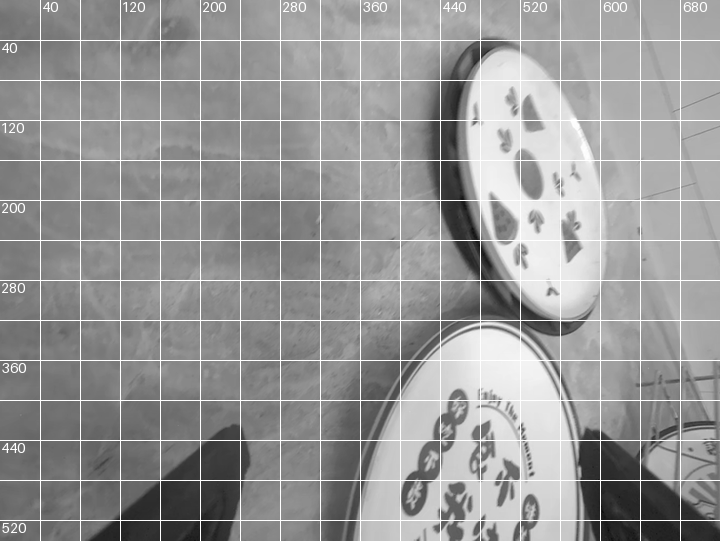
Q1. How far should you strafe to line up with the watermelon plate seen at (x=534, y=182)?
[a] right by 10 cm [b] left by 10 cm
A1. a

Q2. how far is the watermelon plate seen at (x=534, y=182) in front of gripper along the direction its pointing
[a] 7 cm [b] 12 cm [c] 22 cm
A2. c

